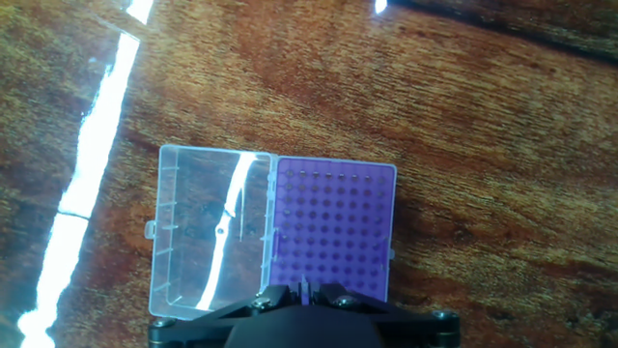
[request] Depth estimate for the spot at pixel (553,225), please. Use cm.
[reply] 33.8 centimetres
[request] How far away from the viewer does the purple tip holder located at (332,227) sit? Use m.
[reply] 0.296 metres
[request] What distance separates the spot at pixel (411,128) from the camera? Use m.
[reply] 0.338 metres
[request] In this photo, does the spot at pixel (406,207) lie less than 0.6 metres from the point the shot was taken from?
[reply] yes
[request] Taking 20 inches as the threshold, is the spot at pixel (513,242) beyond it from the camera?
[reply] no
